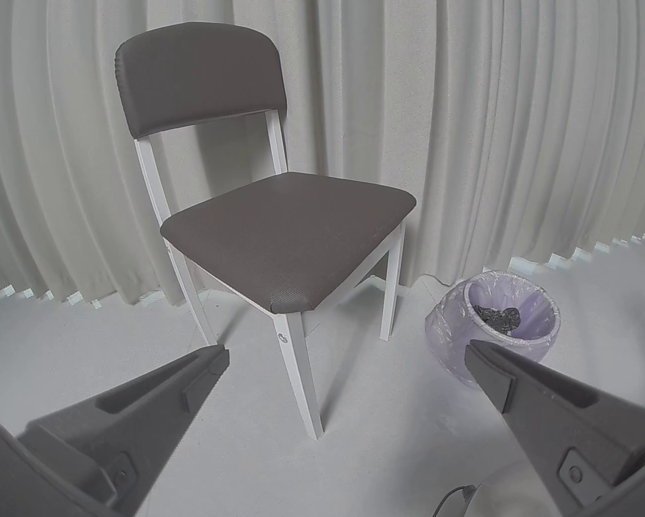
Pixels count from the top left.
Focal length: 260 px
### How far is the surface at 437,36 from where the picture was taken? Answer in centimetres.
44.3

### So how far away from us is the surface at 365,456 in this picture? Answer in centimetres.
48.6

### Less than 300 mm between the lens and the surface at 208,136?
no

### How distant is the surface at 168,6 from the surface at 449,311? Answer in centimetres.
101.2

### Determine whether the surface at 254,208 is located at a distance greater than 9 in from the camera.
yes

